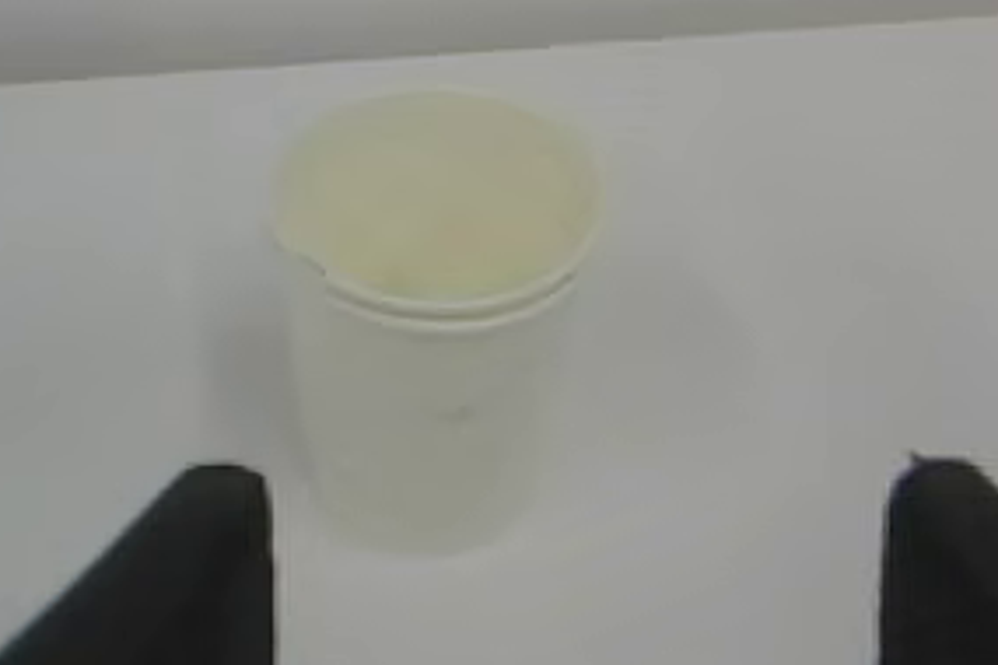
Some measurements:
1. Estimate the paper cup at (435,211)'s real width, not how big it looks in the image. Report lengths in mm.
56
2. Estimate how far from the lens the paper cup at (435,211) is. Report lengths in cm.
39.4
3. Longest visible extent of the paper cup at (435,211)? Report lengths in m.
0.101
